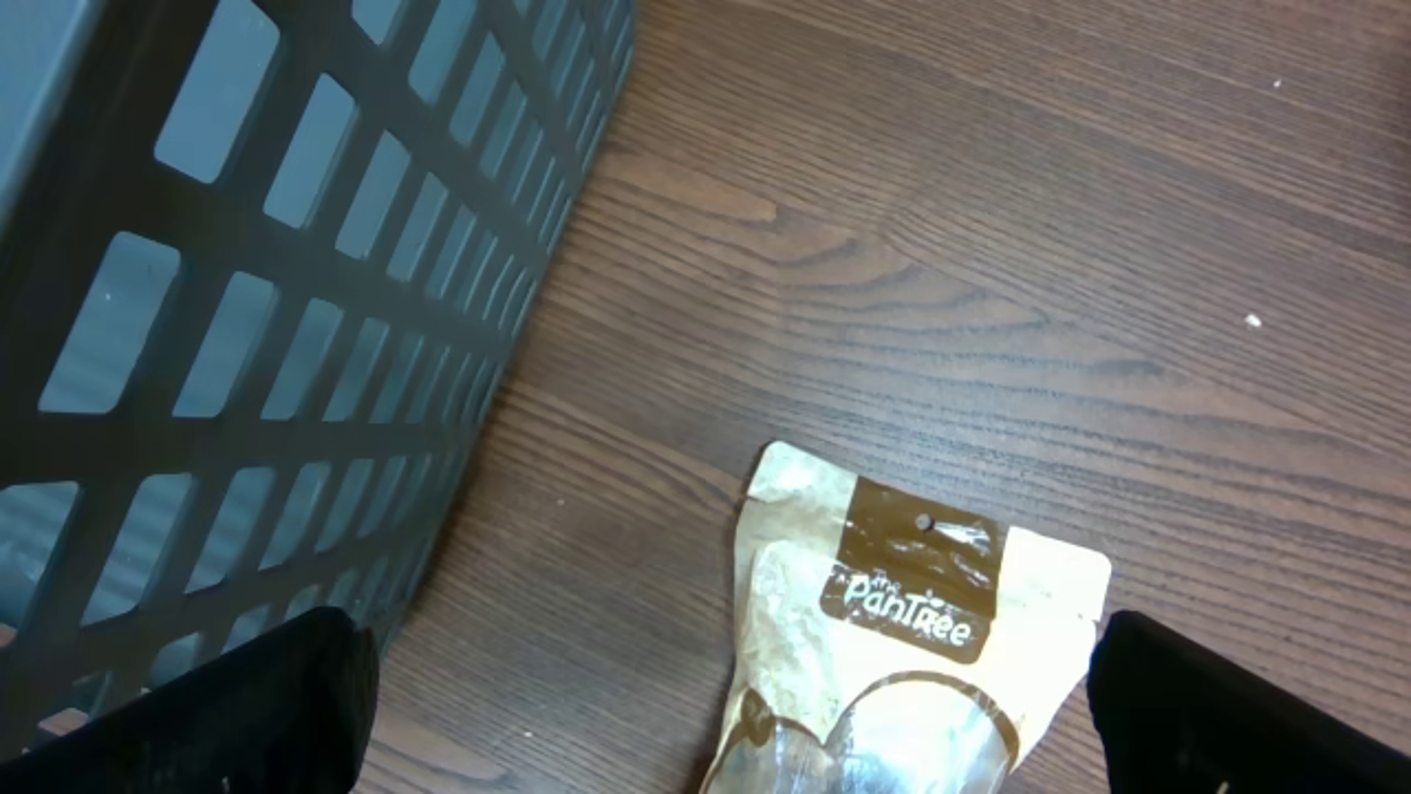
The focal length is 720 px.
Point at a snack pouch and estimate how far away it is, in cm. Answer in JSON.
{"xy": [918, 609], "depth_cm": 30.0}
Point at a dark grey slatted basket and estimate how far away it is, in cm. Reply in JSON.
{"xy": [296, 164], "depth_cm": 12.3}
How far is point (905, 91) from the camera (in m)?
0.338
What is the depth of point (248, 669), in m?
0.074
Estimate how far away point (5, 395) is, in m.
0.088
